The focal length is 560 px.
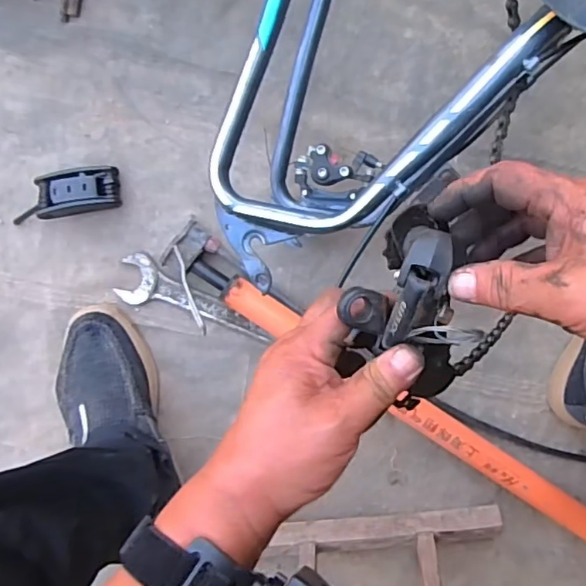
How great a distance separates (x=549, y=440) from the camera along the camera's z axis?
0.642 metres

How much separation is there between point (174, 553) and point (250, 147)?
0.458 metres

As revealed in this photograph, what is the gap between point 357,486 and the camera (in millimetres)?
690

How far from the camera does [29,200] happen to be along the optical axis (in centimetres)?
64.6

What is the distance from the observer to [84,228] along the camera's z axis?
0.656 metres

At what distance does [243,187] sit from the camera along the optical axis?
647mm

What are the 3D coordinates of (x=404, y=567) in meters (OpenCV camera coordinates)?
(0.142, 0.338, 0.698)

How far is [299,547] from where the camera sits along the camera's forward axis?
26.40 inches

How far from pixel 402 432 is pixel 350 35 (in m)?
0.468

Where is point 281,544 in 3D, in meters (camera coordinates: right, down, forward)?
(-0.009, 0.296, 0.687)

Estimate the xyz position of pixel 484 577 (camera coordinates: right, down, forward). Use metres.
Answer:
(0.237, 0.347, 0.678)

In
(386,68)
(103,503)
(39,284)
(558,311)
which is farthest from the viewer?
(39,284)

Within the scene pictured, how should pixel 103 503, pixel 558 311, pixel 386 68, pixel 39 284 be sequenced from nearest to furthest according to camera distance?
pixel 558 311, pixel 103 503, pixel 386 68, pixel 39 284

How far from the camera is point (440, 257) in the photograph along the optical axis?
0.907 feet

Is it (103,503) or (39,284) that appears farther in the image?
(39,284)

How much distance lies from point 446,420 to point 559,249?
41.6 centimetres

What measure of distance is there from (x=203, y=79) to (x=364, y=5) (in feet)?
0.645

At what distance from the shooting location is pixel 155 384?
680 millimetres

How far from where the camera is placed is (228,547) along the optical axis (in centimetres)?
28.0

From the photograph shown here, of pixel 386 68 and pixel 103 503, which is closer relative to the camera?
pixel 103 503

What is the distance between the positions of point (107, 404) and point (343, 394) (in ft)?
1.332

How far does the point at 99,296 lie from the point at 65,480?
22.0cm

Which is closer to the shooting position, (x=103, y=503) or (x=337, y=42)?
(x=103, y=503)
